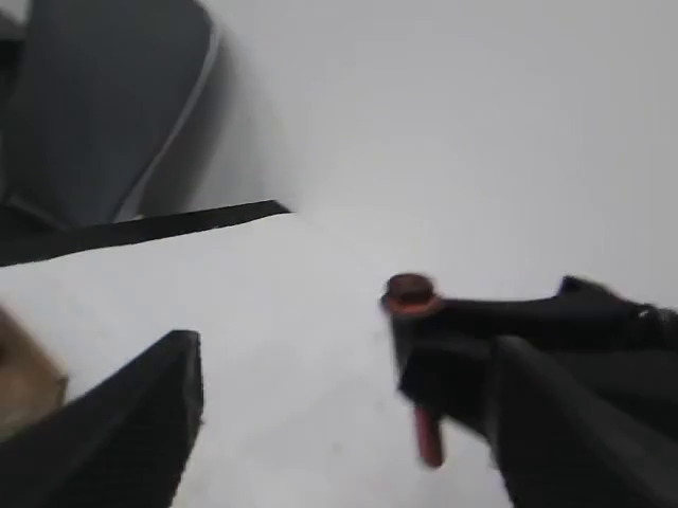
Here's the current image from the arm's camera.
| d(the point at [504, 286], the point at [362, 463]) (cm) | 29.4 |
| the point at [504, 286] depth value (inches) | 25.0 |
